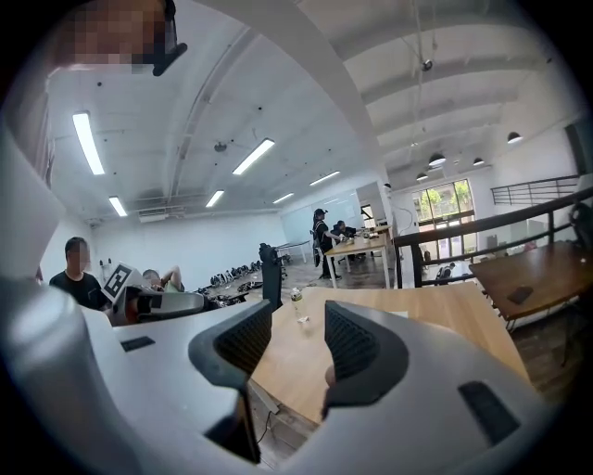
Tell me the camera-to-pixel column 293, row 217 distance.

6.58 m.

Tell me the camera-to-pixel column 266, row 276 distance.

1.46 m.

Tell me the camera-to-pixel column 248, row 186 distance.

5.39 m.

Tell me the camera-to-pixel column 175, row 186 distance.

3.13 m.

